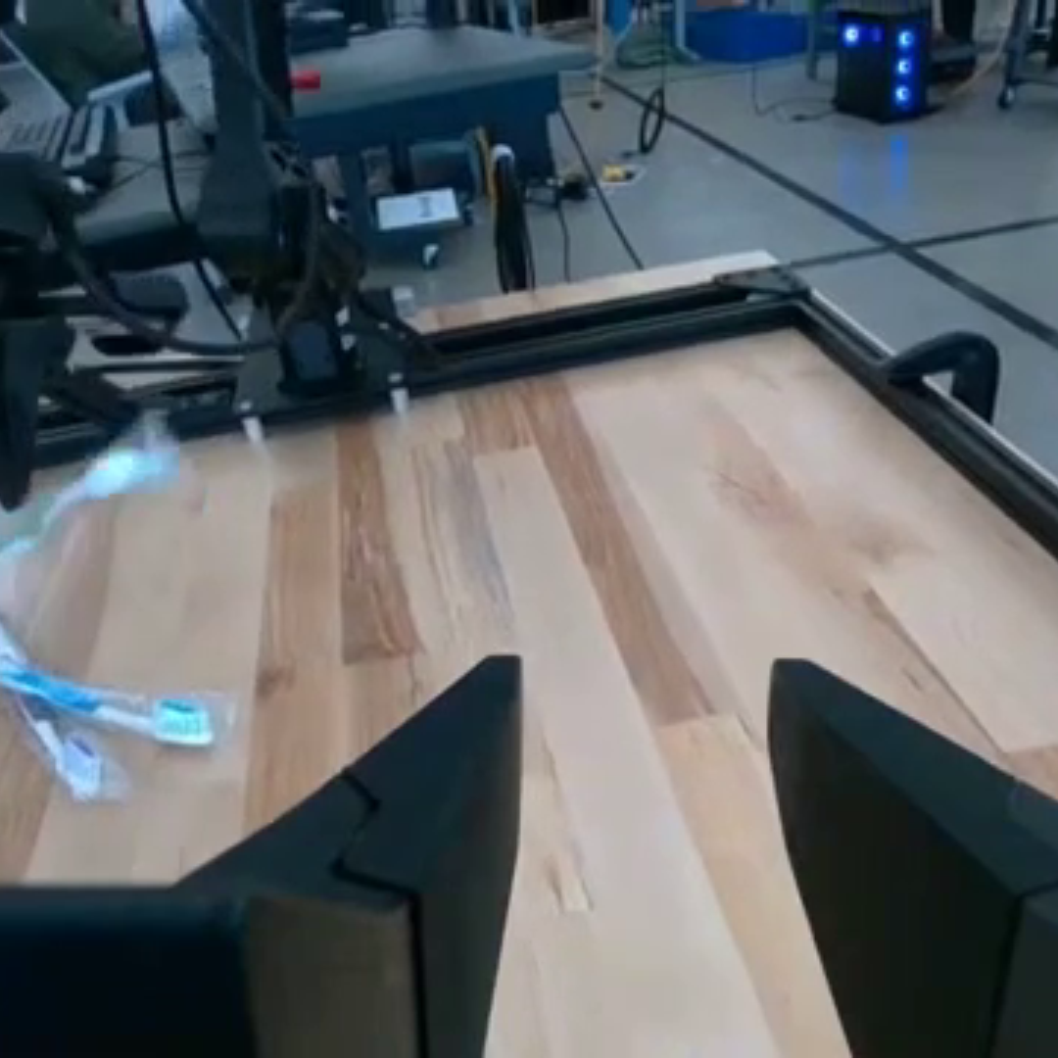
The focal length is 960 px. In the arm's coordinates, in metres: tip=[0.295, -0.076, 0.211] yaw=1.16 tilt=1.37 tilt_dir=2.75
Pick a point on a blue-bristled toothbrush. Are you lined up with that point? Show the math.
Blue-bristled toothbrush: at (174, 721)
Spot straight below the gripper: below the picture
Error right in the picture ≈ -0.207 m
Error up in the picture ≈ 0.237 m
Picture right, in the arm's axes = (cos(yaw), sin(yaw)) = (cos(1.16), sin(1.16)) = (0.399, 0.917)
Picture up, in the arm's axes = (-sin(yaw), cos(yaw)) = (-0.917, 0.399)
Move = error right × picture right + error up × picture up = -0.207 × (0.399, 0.917) + 0.237 × (-0.917, 0.399) = (-0.300, -0.095) m
Target = tip + move = (0.295, -0.076) + (-0.300, -0.095) = (-0.005, -0.171) m
Distance to move = √((-0.300)² + (-0.095)²) = 0.315 m
Lined up (within 0.02 m)? 0.315 ≥ 0.02, so no
